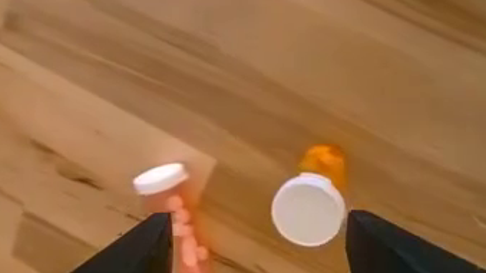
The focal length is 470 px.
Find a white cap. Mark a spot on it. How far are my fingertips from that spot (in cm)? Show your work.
Where the fingertips would meet: pixel (267, 229), depth ≈ 10.9 cm
White cap: pixel (307, 206), depth ≈ 17.4 cm
Ahead = object depth - fingertip depth = 17.4 - 10.9 = 6.5 cm
Right of the fingertips ≈ 2.1 cm
Down from the fingertips ≈ 0.2 cm
Distance = √(ahead² + right² + down²) = √(6.5² + 2.1² + 0.2²) = 6.8 cm
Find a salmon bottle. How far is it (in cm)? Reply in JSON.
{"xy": [161, 183], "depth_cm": 23.9}
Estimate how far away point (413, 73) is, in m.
0.21
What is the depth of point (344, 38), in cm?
21.2
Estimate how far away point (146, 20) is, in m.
0.24
